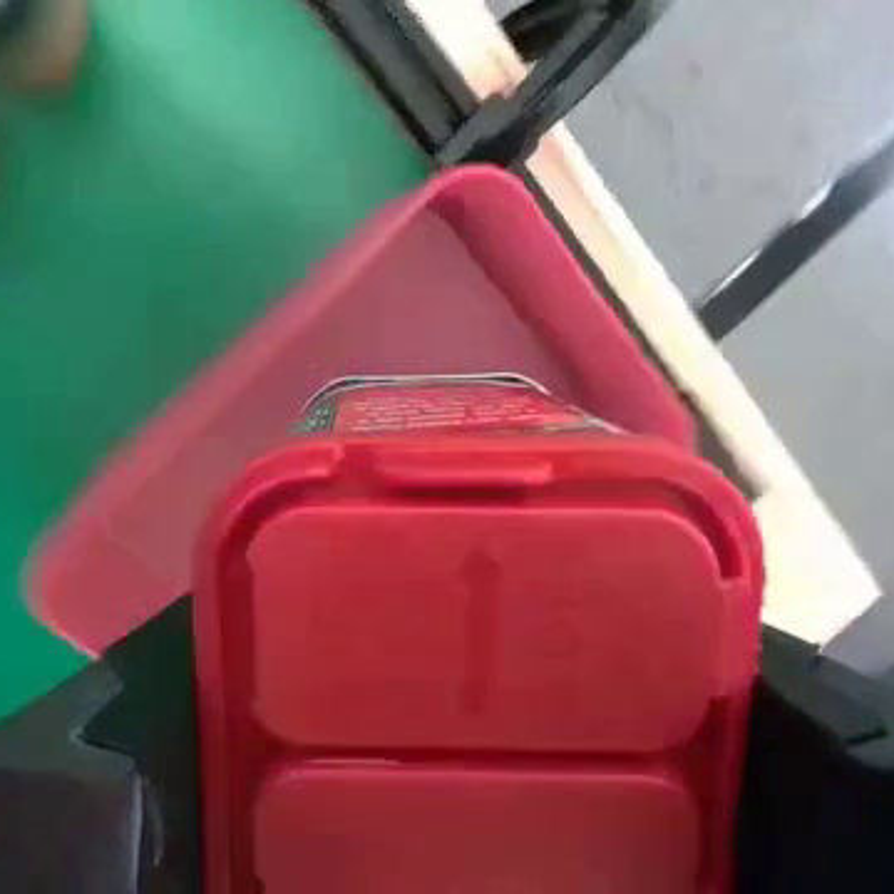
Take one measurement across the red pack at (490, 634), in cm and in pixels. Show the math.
Real size ≈ 4.8 cm
Opposite edges: (197, 634), (756, 634)
Apparent size = 756 - 197 = 559 px
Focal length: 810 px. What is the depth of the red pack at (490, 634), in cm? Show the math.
Distance = focal length * real size / apparent size = 810 * 4.8 / 559 = 7.0 cm
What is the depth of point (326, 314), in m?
0.289
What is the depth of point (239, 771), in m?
0.071
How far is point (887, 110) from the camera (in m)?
1.065
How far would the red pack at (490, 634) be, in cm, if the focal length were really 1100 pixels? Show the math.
Distance = focal length * real size / apparent size = 1100 * 4.8 / 559 = 9.4 cm
